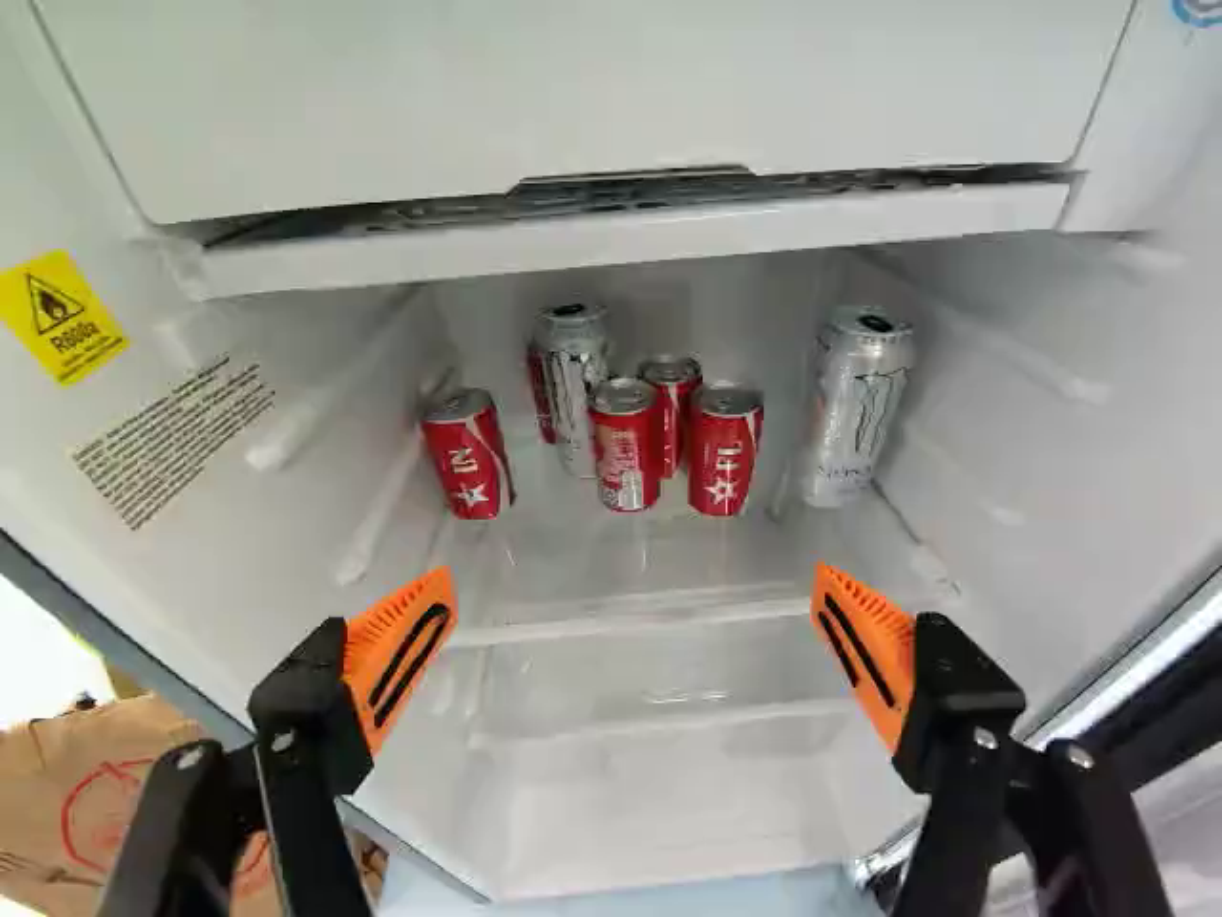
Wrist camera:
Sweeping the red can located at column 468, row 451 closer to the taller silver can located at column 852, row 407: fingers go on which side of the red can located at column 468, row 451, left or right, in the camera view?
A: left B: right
A
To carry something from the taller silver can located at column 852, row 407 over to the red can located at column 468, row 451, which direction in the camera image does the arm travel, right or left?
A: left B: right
A
